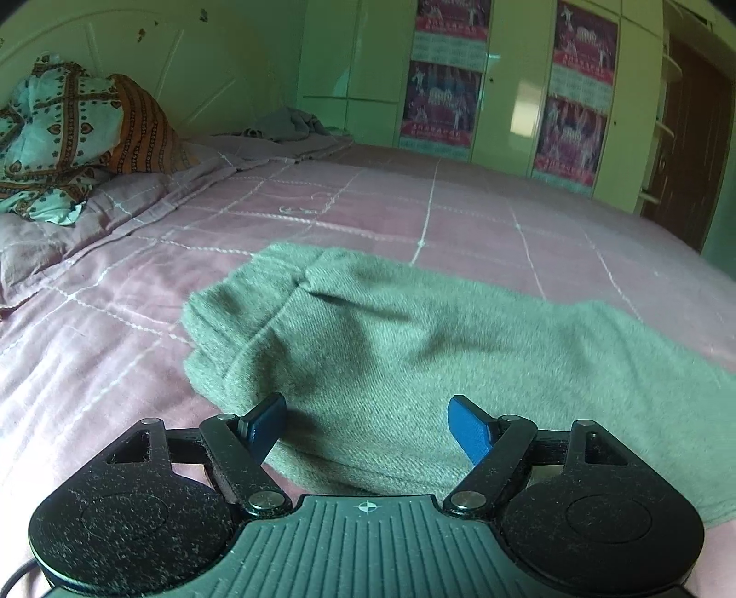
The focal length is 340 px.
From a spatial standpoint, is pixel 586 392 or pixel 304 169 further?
pixel 304 169

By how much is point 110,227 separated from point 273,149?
1.671 feet

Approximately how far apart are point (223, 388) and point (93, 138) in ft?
1.745

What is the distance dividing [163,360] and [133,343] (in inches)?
1.36

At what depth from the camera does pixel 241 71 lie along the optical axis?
1105 millimetres

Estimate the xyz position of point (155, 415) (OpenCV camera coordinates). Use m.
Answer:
(-0.109, 0.052, 0.152)

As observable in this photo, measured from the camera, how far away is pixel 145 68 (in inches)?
25.35

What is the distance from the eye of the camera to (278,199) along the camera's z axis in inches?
19.40

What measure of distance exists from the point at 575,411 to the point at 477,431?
0.372ft

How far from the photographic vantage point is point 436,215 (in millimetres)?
492

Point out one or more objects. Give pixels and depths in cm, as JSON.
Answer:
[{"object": "pink quilted bedspread", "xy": [483, 216], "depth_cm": 52.4}, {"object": "grey cloth", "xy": [290, 127], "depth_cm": 105.3}]

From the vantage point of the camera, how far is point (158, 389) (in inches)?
6.56

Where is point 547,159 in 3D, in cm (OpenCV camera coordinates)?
(103.4, -88.1, 163.2)

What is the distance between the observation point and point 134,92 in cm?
47.8

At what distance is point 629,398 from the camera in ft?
0.606

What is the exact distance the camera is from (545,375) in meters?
0.193

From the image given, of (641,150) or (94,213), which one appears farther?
(641,150)

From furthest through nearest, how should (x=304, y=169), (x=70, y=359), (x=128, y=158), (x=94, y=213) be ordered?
(x=304, y=169)
(x=128, y=158)
(x=94, y=213)
(x=70, y=359)
